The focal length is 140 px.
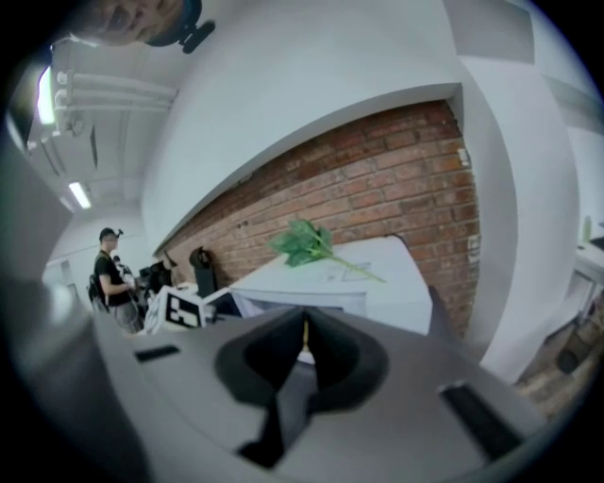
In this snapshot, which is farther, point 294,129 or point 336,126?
point 336,126

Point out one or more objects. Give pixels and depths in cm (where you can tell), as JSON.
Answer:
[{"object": "bystander", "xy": [113, 279]}, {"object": "brick wall", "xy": [377, 179], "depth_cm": 44.7}, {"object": "sprig", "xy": [307, 242], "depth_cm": 34.6}]

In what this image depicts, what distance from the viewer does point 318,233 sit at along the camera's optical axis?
0.364m

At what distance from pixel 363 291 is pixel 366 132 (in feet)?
1.719

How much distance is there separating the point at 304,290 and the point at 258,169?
2.116 ft

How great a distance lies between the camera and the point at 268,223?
0.708m

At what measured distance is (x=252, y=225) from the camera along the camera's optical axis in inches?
30.13

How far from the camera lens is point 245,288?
12.62 inches

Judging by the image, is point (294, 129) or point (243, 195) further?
point (243, 195)

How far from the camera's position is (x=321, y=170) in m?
0.528

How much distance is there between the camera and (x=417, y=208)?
0.410m

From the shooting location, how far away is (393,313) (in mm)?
149

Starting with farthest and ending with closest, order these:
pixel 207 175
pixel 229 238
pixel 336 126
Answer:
pixel 229 238, pixel 207 175, pixel 336 126

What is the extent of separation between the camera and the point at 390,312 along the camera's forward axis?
15.1 centimetres

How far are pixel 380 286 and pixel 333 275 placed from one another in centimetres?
9.4

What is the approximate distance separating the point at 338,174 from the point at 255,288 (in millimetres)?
471

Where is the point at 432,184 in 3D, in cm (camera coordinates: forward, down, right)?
(36.7, -18.0, 43.0)

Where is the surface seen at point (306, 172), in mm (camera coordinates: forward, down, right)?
(556, -272, 6)
